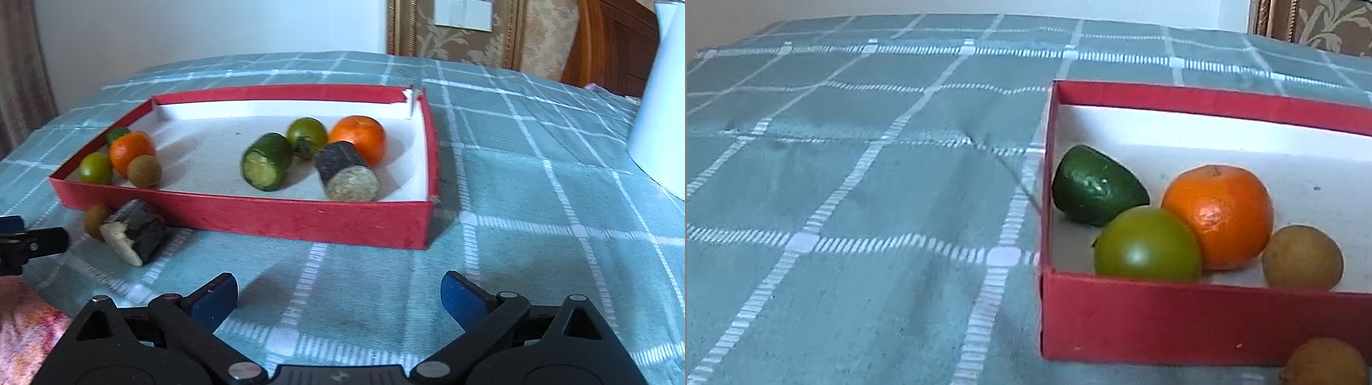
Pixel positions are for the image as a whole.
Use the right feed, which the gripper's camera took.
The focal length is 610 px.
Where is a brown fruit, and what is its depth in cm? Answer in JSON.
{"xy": [1303, 258], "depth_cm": 20.8}
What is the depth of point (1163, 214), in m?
0.205
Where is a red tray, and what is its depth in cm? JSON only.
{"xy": [1341, 329], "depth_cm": 18.0}
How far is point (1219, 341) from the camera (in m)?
0.184
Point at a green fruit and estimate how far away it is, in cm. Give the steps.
Pixel: (1147, 248)
Edges: (1094, 241), (1198, 245)
Apparent size = √((1198 - 1094)² + (245 - 241)²) = 104 px
Real size ≈ 3.5 cm
Depth = focal length × real size / apparent size = 610 × 3.5 / 104 = 20.5 cm
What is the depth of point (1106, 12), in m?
0.867
